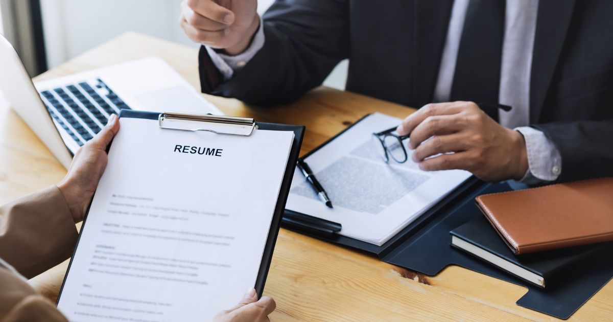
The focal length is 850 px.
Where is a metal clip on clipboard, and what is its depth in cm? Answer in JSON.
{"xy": [208, 123], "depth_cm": 104.7}
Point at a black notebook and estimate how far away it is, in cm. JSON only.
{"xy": [514, 263], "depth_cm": 104.4}
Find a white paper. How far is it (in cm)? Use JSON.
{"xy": [368, 185], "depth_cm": 118.2}
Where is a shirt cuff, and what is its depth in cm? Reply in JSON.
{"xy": [238, 59], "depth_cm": 138.3}
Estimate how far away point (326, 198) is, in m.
1.14
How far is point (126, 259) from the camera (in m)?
0.98
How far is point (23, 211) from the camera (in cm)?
101.1
